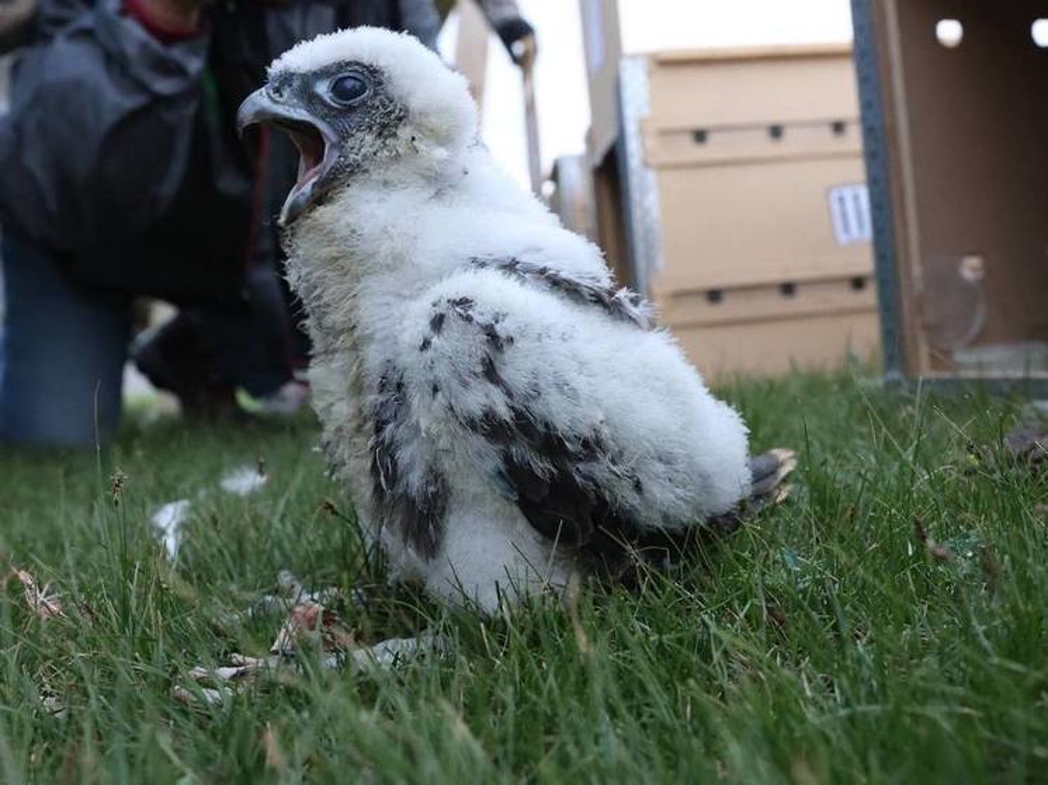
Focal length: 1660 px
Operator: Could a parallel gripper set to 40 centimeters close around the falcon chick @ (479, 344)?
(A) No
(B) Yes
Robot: B
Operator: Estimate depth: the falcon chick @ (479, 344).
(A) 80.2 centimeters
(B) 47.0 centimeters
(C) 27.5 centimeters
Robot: A
